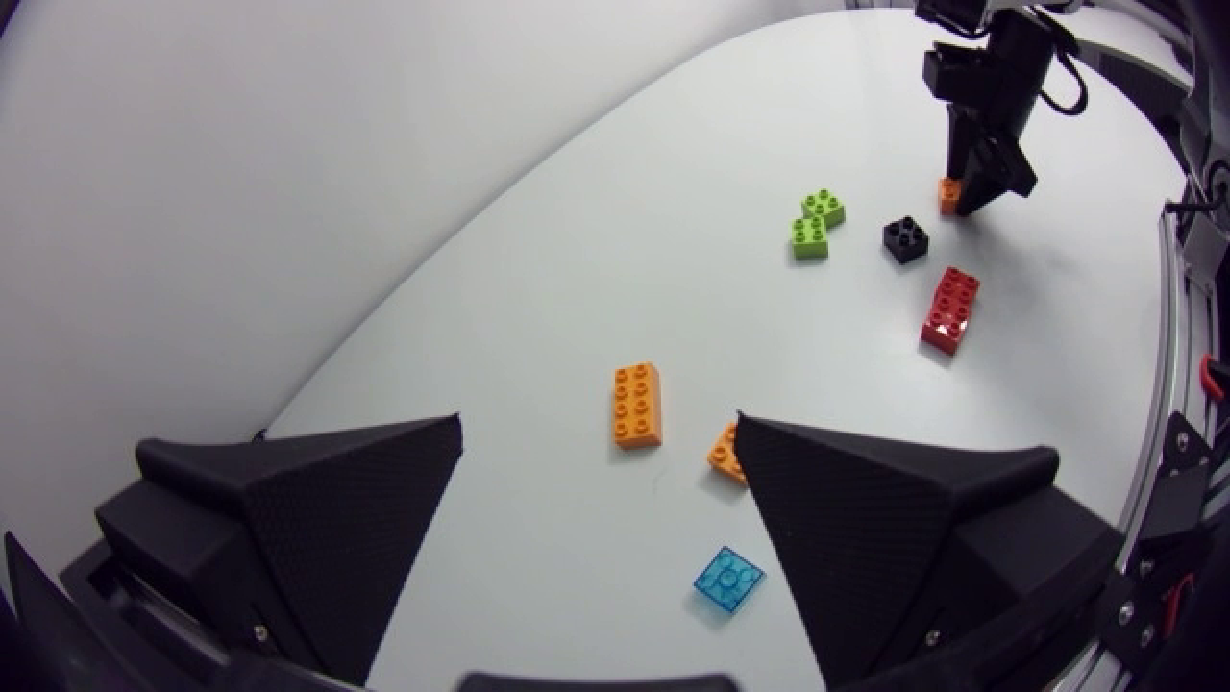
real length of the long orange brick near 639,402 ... 65 millimeters
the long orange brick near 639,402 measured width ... 36 millimeters
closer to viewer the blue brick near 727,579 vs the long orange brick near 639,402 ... the blue brick
